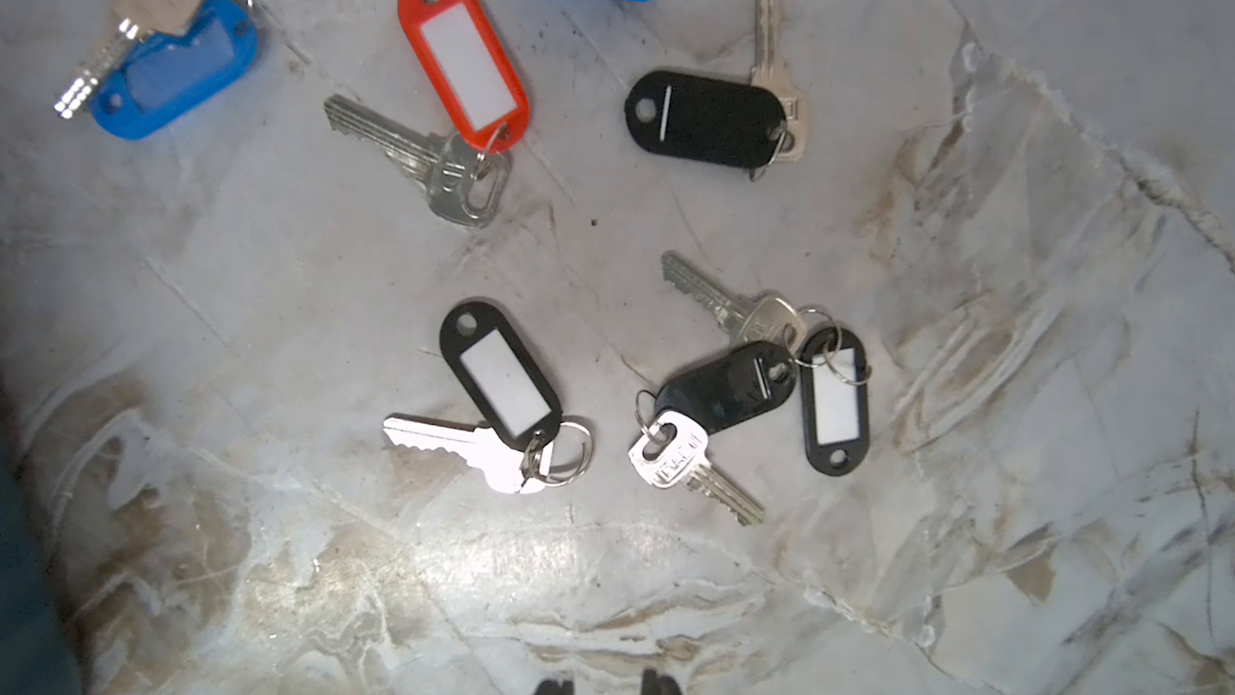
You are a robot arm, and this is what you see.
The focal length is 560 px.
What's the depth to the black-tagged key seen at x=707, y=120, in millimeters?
167 mm

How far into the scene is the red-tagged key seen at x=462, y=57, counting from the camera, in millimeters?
158 mm

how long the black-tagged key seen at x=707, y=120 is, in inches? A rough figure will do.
2 in

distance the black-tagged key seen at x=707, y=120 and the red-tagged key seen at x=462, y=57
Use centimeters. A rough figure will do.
7 cm

